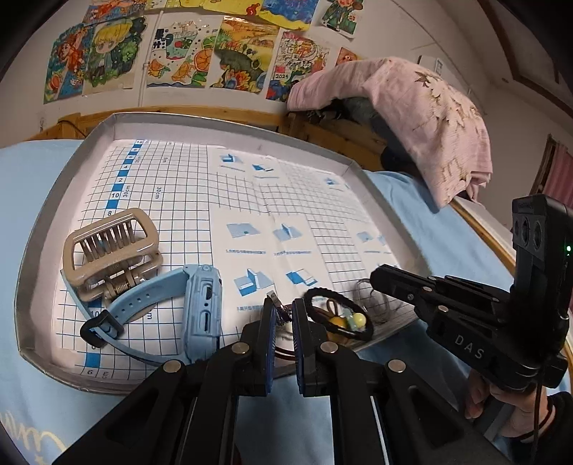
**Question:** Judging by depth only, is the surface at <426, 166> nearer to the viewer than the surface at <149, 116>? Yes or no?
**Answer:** no

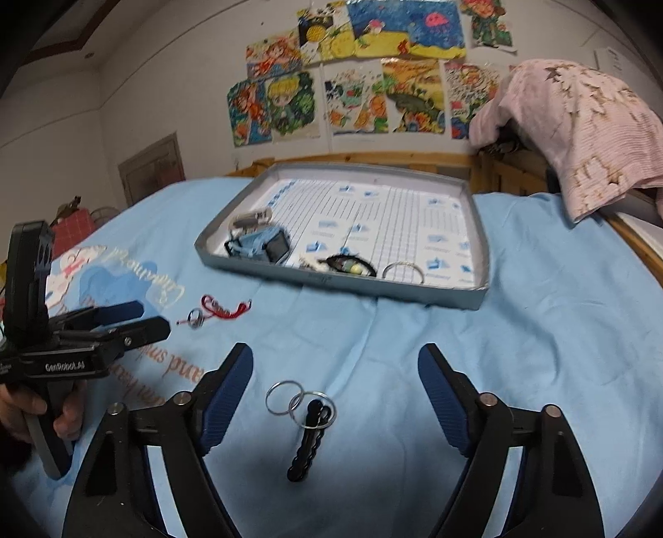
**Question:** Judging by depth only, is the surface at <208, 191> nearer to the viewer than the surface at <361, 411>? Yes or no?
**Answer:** no

